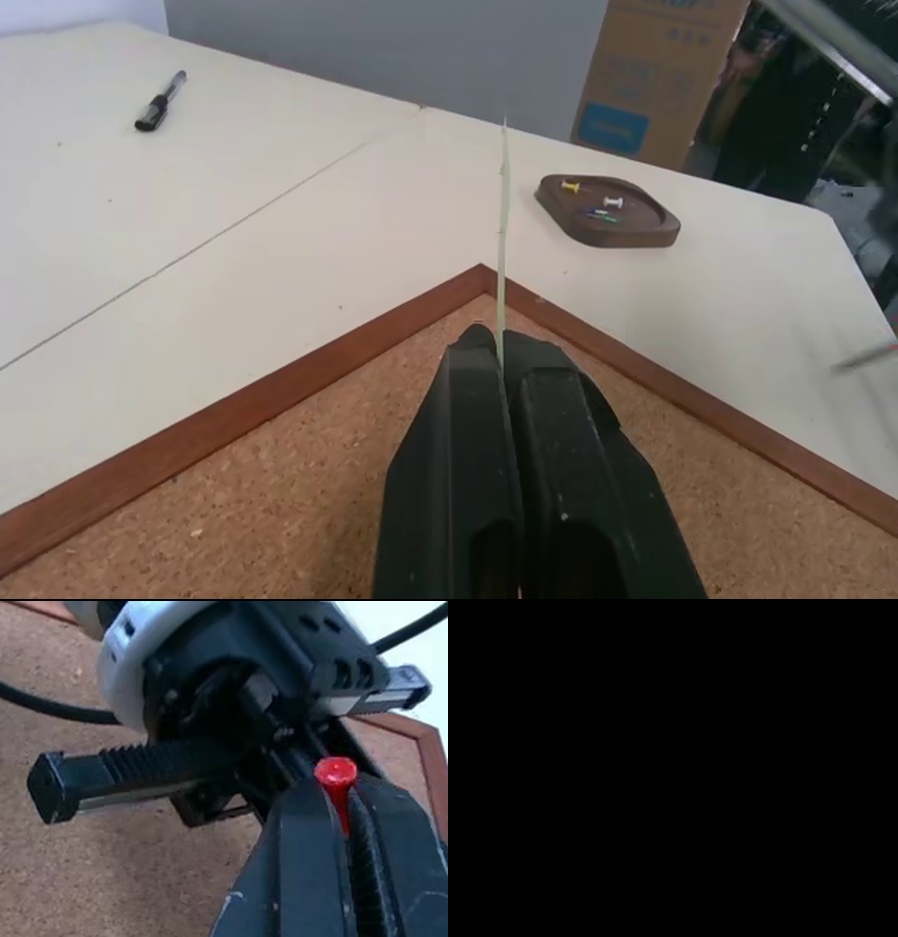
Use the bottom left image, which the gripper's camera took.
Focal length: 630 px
Input: Find the distance between the red pushpin at <337, 775> and the camera. Reply in plain English.
Output: The depth of the red pushpin at <337, 775> is 9.5 centimeters.
Input: Find the distance between pixel <82, 893> and the camera. Reply in plain English.
Output: The depth of pixel <82, 893> is 22.7 centimeters.
Input: Find the distance between pixel <354, 819> and the camera. Reply in plain English.
Output: The depth of pixel <354, 819> is 8.6 centimeters.
Input: Find the distance between pixel <439, 909> and the camera. Reply in plain English.
Output: The depth of pixel <439, 909> is 6.4 centimeters.
